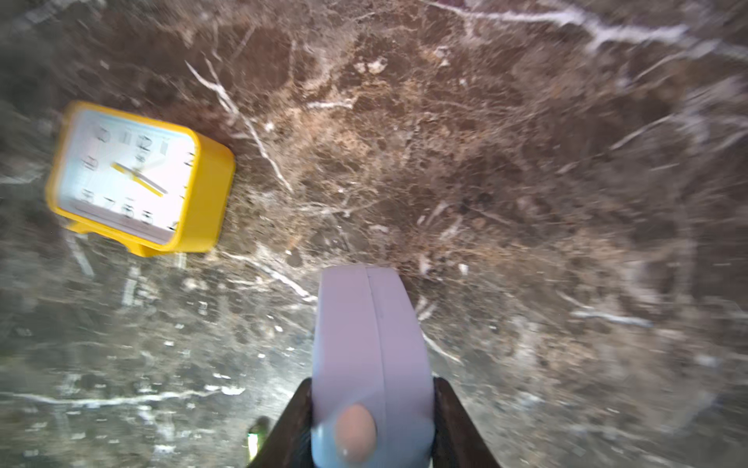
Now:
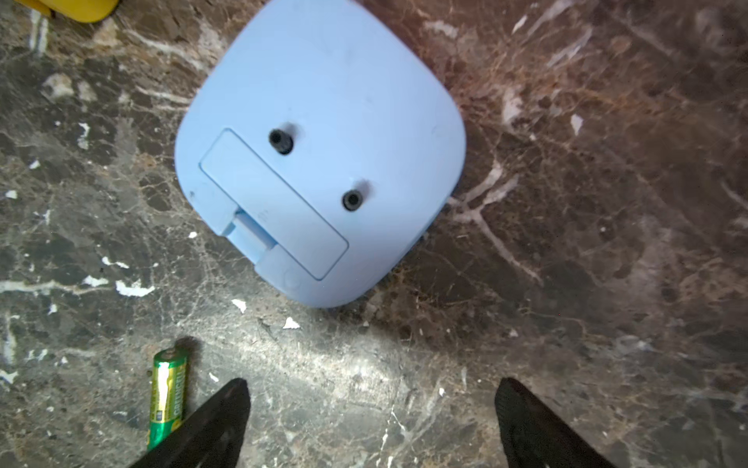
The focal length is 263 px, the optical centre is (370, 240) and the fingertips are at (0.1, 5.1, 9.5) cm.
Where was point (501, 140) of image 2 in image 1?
[422, 283]
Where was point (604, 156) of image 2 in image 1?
[483, 284]
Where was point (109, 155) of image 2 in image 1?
[216, 317]
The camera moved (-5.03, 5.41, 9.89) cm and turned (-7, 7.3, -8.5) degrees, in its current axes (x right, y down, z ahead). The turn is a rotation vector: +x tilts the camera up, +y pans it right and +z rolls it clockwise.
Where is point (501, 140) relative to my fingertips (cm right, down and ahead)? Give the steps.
In image 1: (422, 283)
Lens distortion: small
Without the rotation = (422, 283) rotated by (7, -7.3, 8.5) degrees = (383, 255)
Parallax in x = 383 − 501 = -118 px
Pixels from centre = 383 − 370 = 13 px
Depth = (focal length × move right − pixels from centre × move ahead) / parallax = (263 × (-5.03) − 13 × 9.89) / (-118) = (-1322.89 − 128.57) / (-118) = -1451.46 / (-118) = 12.3 cm
Right of the camera ≈ 6.1 cm
Down from the camera ≈ -4.4 cm
From the fingertips = (right, down, depth) − fingertips = (6.1, -4.4, 12.3) − (0.1, 5.1, 9.5) = (6.0, -9.5, 2.8) cm
If I closed now, would that point be between the fingertips? no
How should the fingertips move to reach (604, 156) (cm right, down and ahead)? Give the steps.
In image 1: (483, 284)
Lens distortion: small
Without the rotation = (483, 284) rotated by (7, -7.3, 8.5) degrees = (439, 263)
Parallax in x = 439 − 604 = -165 px
Pixels from centre = 439 − 370 = 69 px
Depth = (focal length × move right − pixels from centre × move ahead) / parallax = (263 × (-5.03) − 69 × 9.89) / (-165) = (-1322.89 − 682.41) / (-165) = -2005.3 / (-165) = 12.2 cm
Right of the camera ≈ 10.9 cm
Down from the camera ≈ -3.6 cm
From the fingertips = (right, down, depth) − fingertips = (10.9, -3.6, 12.2) − (0.1, 5.1, 9.5) = (10.8, -8.7, 2.7) cm
If I closed now, would that point be between the fingertips? no
